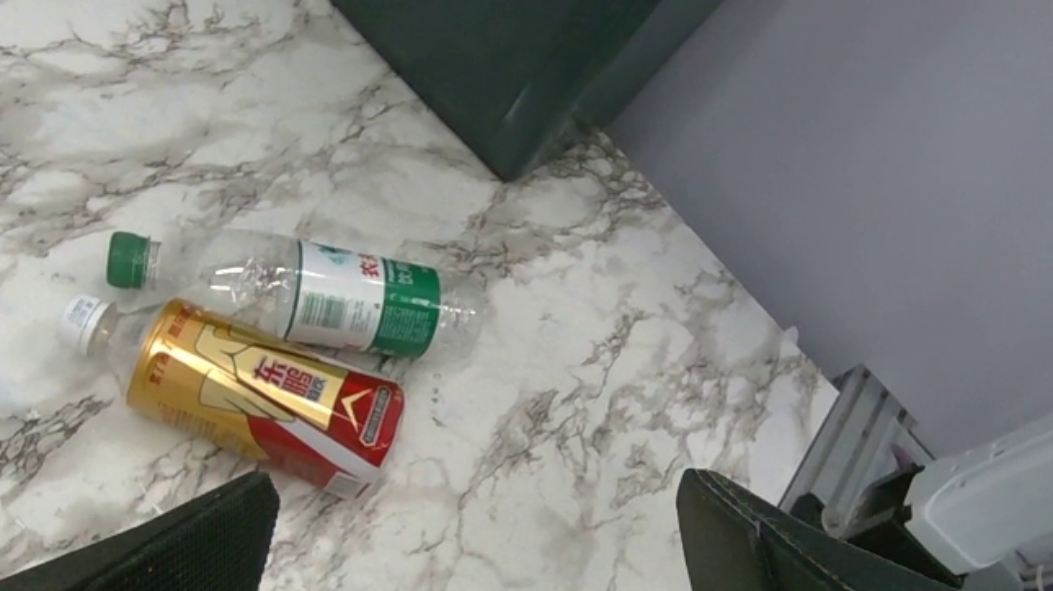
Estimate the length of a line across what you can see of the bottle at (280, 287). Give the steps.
Actual size ~ 22.2 cm
Endpoints: (109, 251), (478, 329)
Size in the image = sqrt((478 - 109)**2 + (329 - 251)**2) = 377 px
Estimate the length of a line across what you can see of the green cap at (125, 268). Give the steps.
Actual size ~ 3.0 cm
Endpoints: (122, 288), (131, 234)
Size in the image = sqrt((131 - 122)**2 + (288 - 234)**2) = 55 px
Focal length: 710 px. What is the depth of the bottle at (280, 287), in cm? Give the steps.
Distance = focal length * actual size / size in the image = 710 * 22.2 / 377 = 41.8 cm
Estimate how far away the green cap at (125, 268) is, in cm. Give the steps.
Distance = focal length * actual size / size in the image = 710 * 3.0 / 55 = 38.7 cm
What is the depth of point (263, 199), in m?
0.505
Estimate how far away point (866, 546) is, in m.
0.479
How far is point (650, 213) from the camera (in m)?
0.723
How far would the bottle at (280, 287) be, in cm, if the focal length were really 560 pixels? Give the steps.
Distance = focal length * actual size / size in the image = 560 * 22.2 / 377 = 33.0 cm
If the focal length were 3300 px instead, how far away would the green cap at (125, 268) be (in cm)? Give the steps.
Distance = focal length * actual size / size in the image = 3300 * 3.0 / 55 = 180.0 cm
